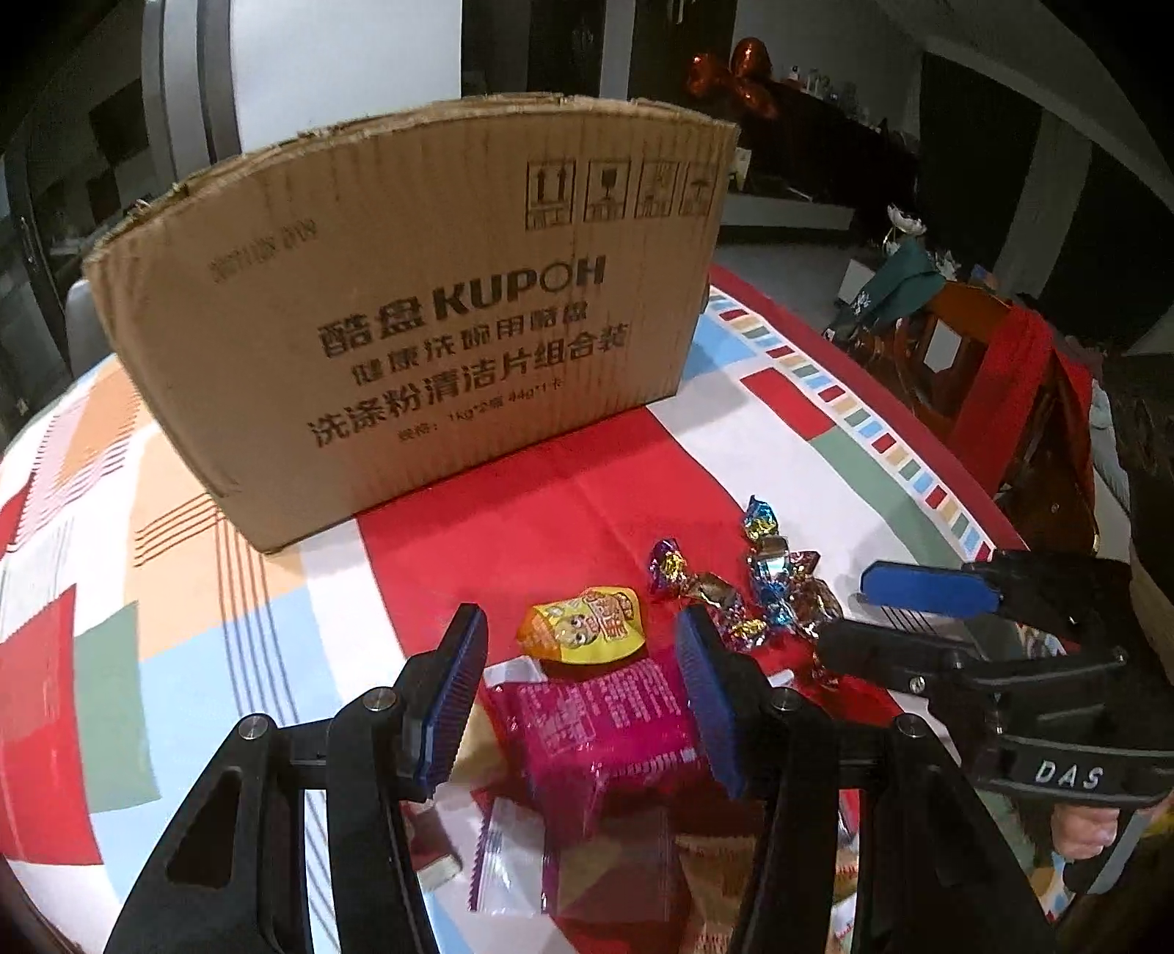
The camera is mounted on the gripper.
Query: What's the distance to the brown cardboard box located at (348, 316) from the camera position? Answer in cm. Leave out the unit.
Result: 11.7
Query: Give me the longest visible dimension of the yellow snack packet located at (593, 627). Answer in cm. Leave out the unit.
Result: 4.3
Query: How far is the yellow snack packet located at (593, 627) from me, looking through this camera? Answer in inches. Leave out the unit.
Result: 5.7
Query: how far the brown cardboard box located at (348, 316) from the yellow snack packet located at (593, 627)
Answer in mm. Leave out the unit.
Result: 127
